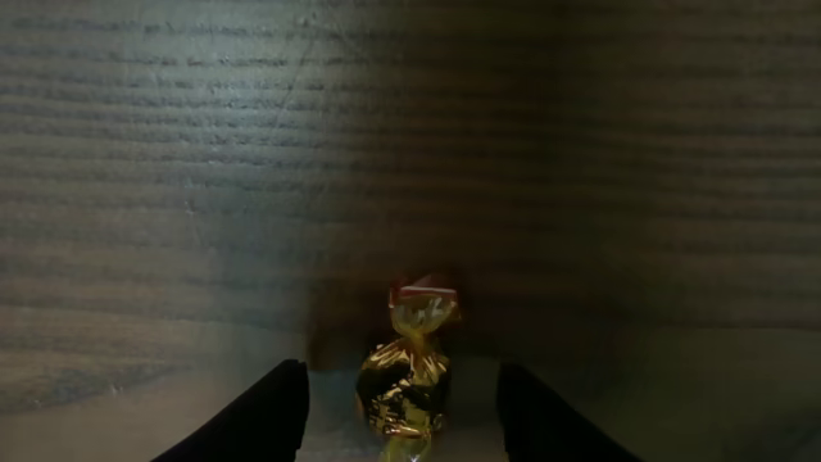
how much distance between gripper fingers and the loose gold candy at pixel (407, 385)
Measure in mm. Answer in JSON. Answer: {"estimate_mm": 7}
